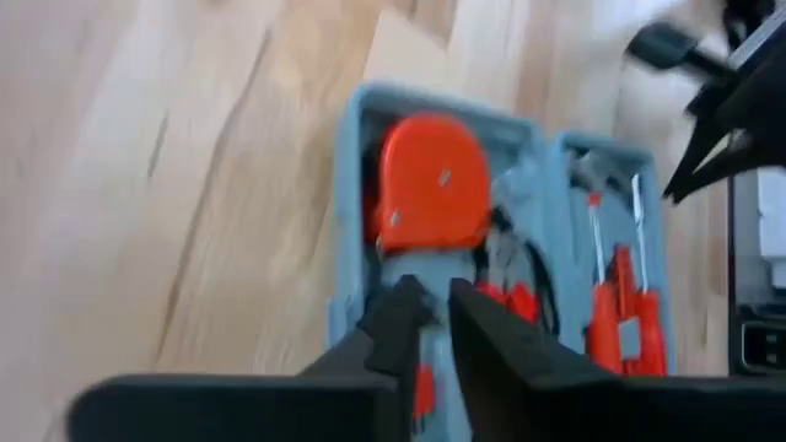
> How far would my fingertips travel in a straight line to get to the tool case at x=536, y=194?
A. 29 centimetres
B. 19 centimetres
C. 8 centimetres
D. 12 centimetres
D.
